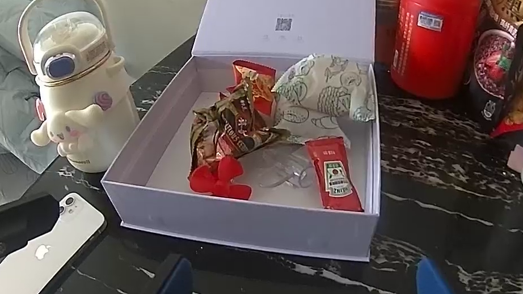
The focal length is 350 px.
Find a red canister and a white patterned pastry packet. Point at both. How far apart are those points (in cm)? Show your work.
Red canister: pixel (438, 8), depth ~ 35.5 cm
White patterned pastry packet: pixel (328, 85), depth ~ 32.4 cm
Gap across the image ~ 17.0 cm
Depth gap = 35.5 - 32.4 = 3.1 cm
Total distance = sqrt(gap across the image**2 + depth gap**2) = sqrt(17.0**2 + 3.1**2) = 17.3 cm
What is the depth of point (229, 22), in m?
0.413
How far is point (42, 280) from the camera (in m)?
0.234
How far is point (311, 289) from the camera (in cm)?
25.7
